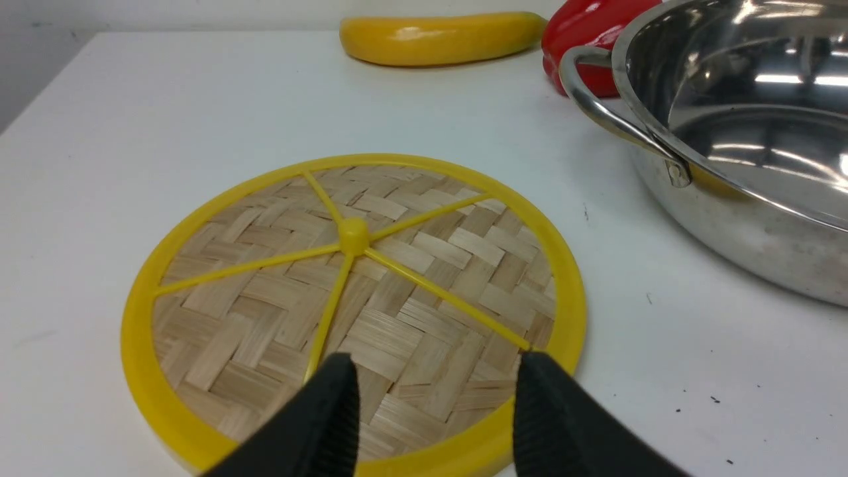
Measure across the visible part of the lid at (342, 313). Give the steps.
Actual size ≈ 21.6 cm
Edge pixels: (126, 305), (587, 324)
Apparent size = sqrt((587 - 126)^2 + (324 - 305)^2) = 461 px
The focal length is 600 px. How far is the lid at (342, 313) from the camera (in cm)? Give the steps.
Distance = focal length * actual size / apparent size = 600 * 21.6 / 461 = 28.1 cm
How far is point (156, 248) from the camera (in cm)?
31.3
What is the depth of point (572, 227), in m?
0.349
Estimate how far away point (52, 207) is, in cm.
36.1
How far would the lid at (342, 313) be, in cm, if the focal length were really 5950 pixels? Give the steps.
Distance = focal length * actual size / apparent size = 5950 * 21.6 / 461 = 278.8 cm
